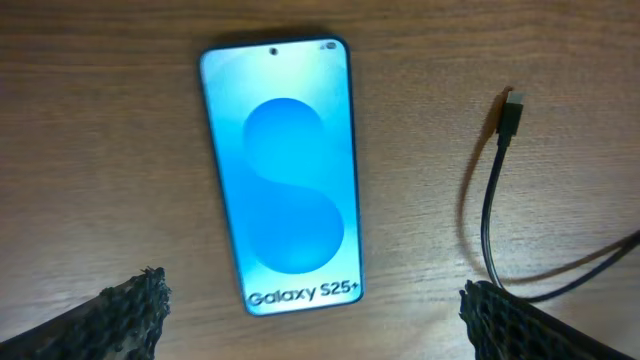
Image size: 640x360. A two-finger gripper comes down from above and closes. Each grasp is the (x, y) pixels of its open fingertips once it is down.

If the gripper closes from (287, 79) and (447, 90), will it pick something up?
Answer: No

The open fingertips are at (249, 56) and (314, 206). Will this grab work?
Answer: No

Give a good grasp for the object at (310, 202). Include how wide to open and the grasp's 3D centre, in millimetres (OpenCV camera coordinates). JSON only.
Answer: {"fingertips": [[212, 199], [366, 179]], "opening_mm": 90, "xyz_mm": [-17, 5, 189]}

